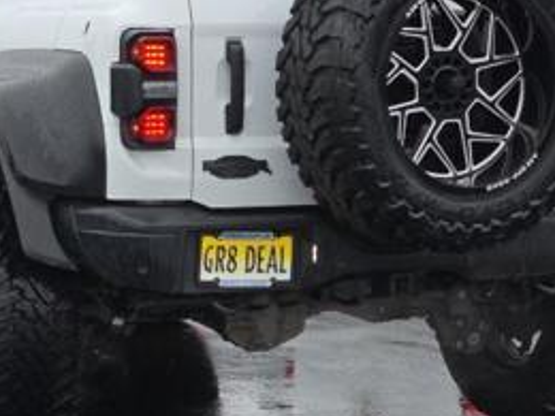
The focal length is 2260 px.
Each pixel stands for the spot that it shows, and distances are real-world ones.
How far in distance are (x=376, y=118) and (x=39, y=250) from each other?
1098 mm

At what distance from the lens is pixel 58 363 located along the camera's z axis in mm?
6678

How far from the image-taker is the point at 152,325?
9669mm

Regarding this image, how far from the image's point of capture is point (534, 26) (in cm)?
651

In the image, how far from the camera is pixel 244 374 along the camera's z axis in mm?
8870

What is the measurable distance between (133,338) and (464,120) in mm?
3424

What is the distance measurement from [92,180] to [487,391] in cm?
205

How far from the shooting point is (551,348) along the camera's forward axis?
300 inches

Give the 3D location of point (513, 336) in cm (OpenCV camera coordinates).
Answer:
(80, 43, 777)

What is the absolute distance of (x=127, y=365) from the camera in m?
9.06

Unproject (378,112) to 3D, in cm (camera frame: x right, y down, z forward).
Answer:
(28, -26, 623)

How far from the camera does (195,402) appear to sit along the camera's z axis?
8.29 m

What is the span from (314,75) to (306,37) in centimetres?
12

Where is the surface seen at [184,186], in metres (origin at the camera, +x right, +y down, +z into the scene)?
(-0.27, -0.06, 6.51)

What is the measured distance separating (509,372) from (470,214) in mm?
1557

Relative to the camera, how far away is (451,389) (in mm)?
8568

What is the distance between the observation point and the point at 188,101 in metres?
6.51

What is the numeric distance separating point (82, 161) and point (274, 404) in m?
2.05
